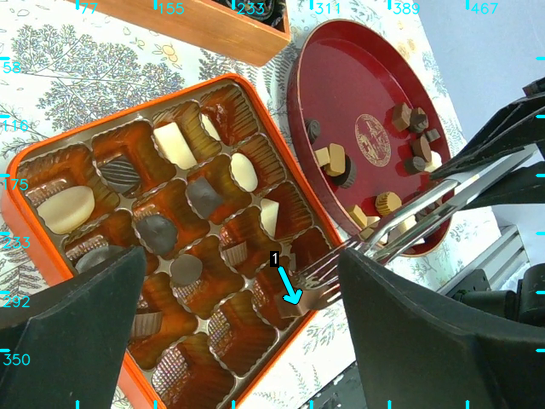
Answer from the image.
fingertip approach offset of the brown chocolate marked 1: 1 inch.
